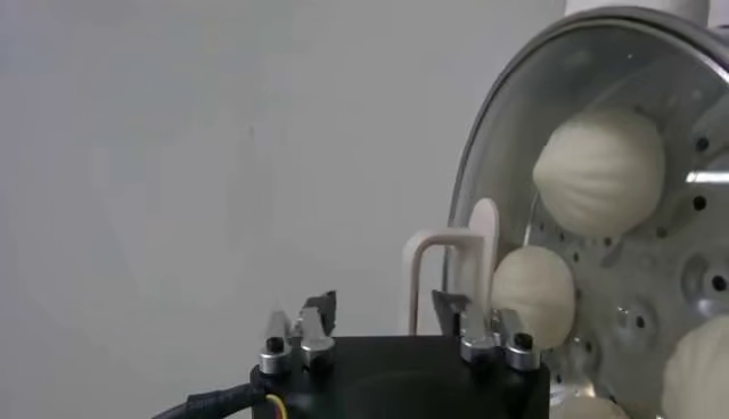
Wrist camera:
What is the direct line distance between pixel 530,261 and pixel 35,59?
(a) 120.4cm (b) 20.8cm (c) 67.0cm (d) 37.3cm

c

How far into the scene is pixel 533,361, counting from the camera?
(a) 3.6cm (b) 7.4cm (c) 15.3cm

c

Distance of pixel 35,59 from the lens?
(a) 51.0cm (b) 99.6cm

a

Between pixel 330,166 and pixel 669,262, what's the distance?
(a) 19.7cm (b) 90.7cm (c) 42.2cm

c

Is the distance from the camera to pixel 530,261 smaller than the distance from the camera to pixel 669,262?
(a) Yes (b) No

b

